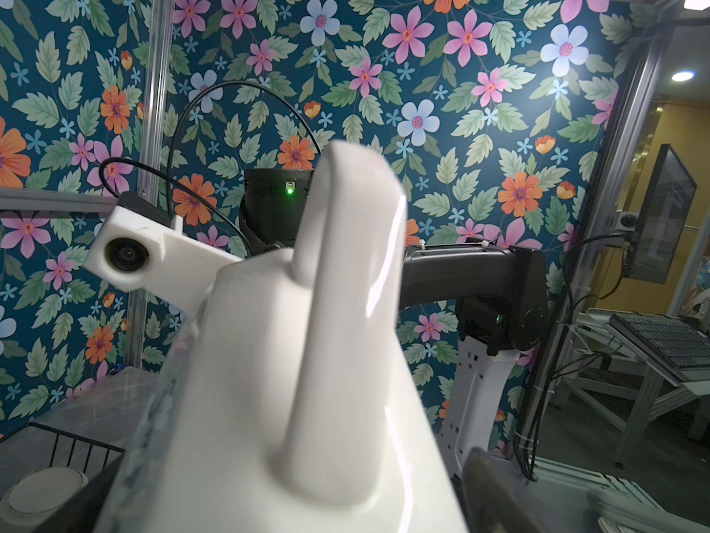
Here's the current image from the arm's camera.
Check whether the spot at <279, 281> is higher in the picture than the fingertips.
Yes.

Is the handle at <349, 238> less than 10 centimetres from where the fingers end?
Yes.

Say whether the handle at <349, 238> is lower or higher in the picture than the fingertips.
Higher.

